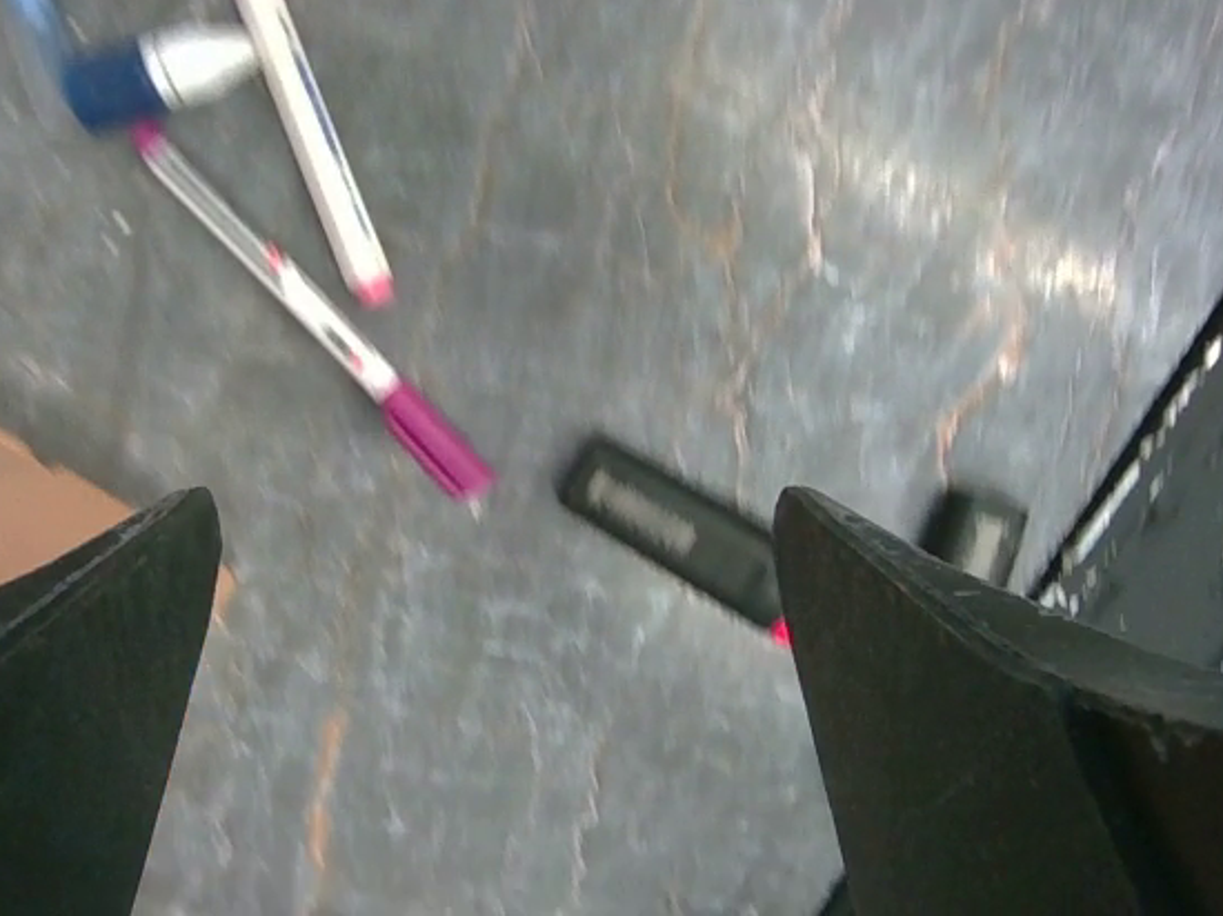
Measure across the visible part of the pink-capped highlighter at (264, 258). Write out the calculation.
Real size ≈ 14.2 cm
Opposite edges: (142, 125), (482, 495)
Apparent size = √((482 - 142)² + (495 - 125)²) = 502 px
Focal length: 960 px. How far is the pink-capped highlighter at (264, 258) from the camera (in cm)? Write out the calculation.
Distance from the camera = focal length · real size / apparent size = 960 · 14.2 / 502 = 27.2 cm
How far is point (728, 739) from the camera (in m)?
0.30
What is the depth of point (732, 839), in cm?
30.4
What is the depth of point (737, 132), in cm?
27.3
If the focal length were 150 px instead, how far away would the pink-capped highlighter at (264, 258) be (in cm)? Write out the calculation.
Distance from the camera = focal length · real size / apparent size = 150 · 14.2 / 502 = 4.2 cm
